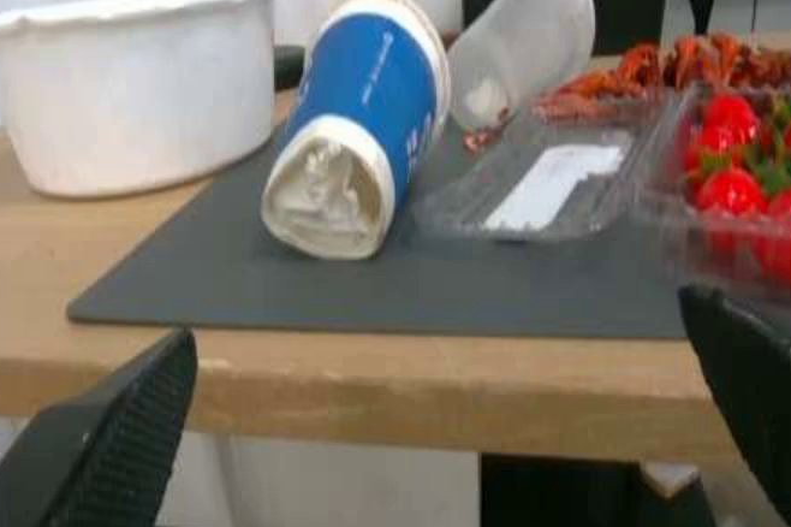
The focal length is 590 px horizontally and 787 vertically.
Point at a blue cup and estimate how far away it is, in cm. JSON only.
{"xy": [356, 136], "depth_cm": 26.7}
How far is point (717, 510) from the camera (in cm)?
119.3
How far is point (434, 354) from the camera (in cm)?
21.9
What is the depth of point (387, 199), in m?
0.27
